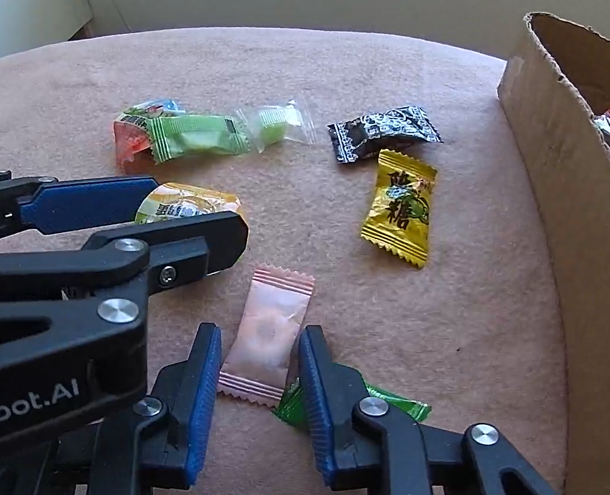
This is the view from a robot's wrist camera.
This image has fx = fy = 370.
Question: Point (275, 76) or point (110, 28): which one is nearer the camera? Tell me briefly.
Answer: Point (275, 76).

Question: Which object lies further away from the lens, point (20, 26) or point (400, 88)? Tell me briefly.
Answer: Point (20, 26), I'd say.

Question: How far away from the viewer does point (360, 22) sit? Answer in a sentence.
Answer: I'd say 55.8cm.

Question: Tell me the distance from the viewpoint to point (34, 174). Answer in a sentence.
Answer: It's about 16.3cm away.

Question: i need the depth for point (496, 105)
Tell me briefly.
Answer: Approximately 19.4cm.

